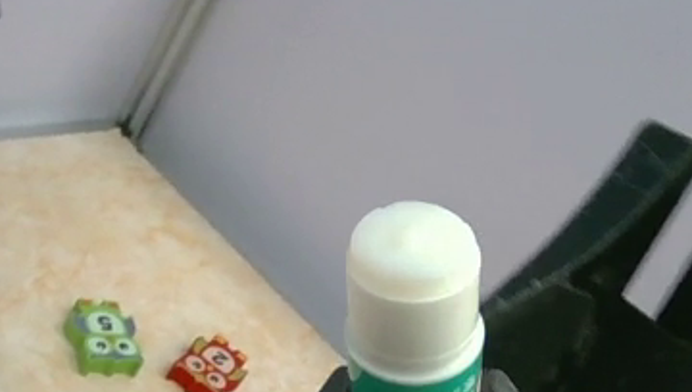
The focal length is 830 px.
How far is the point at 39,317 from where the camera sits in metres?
0.700

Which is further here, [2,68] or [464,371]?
[2,68]

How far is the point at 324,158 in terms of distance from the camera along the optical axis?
92.9 centimetres

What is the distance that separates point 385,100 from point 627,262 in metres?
0.663

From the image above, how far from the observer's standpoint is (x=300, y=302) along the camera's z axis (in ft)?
3.027

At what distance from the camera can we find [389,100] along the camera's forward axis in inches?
34.64

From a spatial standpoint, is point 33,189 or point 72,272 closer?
point 72,272

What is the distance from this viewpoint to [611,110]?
2.501 feet

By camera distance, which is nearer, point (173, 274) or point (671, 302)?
point (671, 302)

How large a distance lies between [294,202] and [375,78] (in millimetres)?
174

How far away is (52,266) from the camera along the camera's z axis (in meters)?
0.757

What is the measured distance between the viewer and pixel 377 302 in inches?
4.12

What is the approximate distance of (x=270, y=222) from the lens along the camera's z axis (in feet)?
3.204

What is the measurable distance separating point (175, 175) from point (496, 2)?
0.439 meters

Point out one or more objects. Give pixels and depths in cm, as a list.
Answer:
- white cap (413, 283): 10.3 cm
- green toy block (104, 337): 69.3 cm

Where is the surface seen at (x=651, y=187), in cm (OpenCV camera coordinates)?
(8.5, -0.2, 22.7)

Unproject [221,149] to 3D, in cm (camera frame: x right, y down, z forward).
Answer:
(-14.3, -5.2, 100.0)

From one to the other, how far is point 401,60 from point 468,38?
76mm
